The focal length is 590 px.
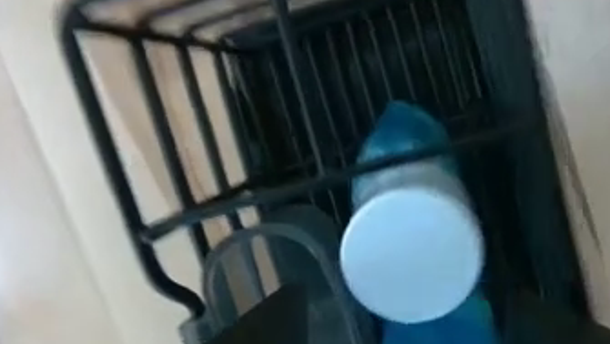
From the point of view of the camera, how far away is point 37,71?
22.2 cm

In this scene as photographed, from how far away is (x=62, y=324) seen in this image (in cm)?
22.8

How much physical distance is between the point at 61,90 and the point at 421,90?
12.8 cm

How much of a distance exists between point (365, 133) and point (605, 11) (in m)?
0.086

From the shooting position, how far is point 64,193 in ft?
0.732

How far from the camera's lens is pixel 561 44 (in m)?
0.187

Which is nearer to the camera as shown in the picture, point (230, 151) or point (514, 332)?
point (514, 332)

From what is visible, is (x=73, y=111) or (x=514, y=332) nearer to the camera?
(x=514, y=332)

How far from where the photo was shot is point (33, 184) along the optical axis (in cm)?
22.6

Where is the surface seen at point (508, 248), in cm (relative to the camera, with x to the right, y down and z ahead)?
(6.6, 2.5, 18.5)

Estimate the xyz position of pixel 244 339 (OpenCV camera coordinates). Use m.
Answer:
(-0.008, 0.023, 0.081)

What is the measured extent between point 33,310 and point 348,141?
13.7 centimetres

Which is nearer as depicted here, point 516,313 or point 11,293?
point 516,313

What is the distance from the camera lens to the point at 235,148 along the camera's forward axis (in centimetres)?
21.0

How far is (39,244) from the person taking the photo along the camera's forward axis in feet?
0.745

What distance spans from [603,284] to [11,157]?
0.712ft

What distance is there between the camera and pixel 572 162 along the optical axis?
0.192m

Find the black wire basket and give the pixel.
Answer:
(314, 39)
